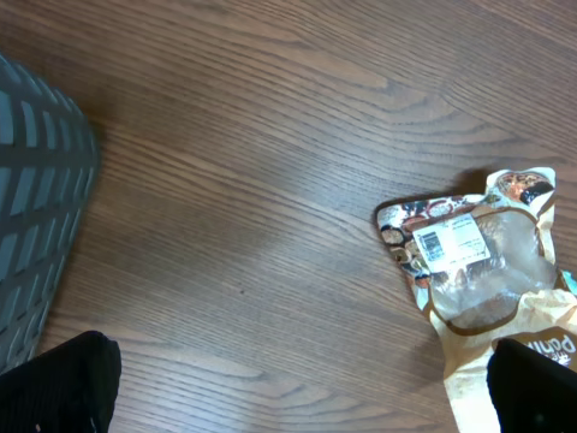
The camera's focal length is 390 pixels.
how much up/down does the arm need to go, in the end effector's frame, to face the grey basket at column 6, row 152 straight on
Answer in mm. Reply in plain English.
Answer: According to the wrist camera, the grey basket at column 6, row 152 sits relative to the claw's center line at 23 millimetres up.
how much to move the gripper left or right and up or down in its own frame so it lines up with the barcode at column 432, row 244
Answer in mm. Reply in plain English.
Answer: The in-plane displacement from the gripper axis to the barcode at column 432, row 244 amounts to 108 millimetres right and 89 millimetres down.
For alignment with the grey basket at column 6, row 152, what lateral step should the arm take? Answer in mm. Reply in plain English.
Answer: The left/right gap between the gripper fingers and the grey basket at column 6, row 152 measures 129 millimetres left.
